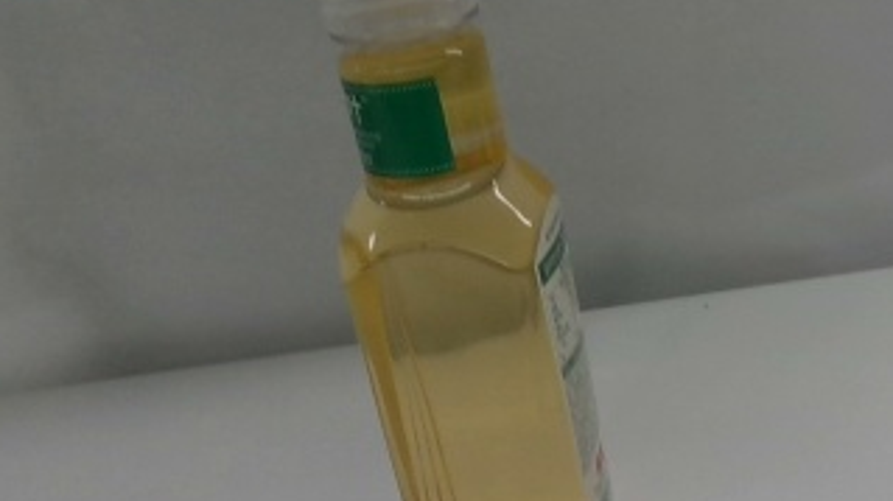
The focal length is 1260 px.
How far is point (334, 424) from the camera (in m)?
0.524
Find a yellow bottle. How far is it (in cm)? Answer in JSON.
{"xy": [471, 340], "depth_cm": 34.3}
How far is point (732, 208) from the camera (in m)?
0.593
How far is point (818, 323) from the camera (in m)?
0.545
